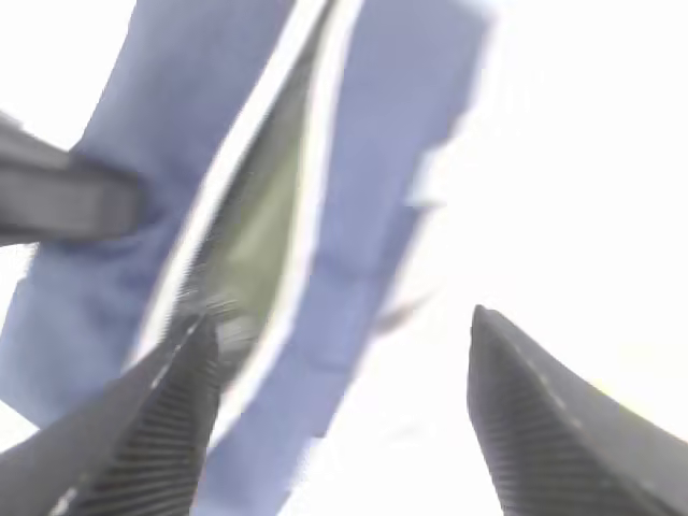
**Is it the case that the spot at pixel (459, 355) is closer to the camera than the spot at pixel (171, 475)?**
No

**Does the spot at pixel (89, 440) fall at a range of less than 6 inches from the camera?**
Yes

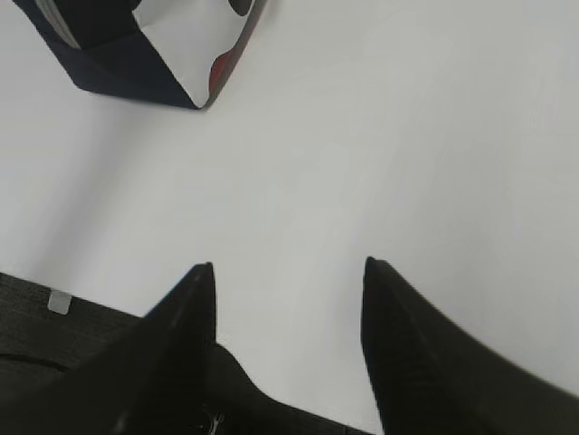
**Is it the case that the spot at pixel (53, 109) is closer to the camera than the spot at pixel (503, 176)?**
No

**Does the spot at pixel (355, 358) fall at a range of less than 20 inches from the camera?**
Yes

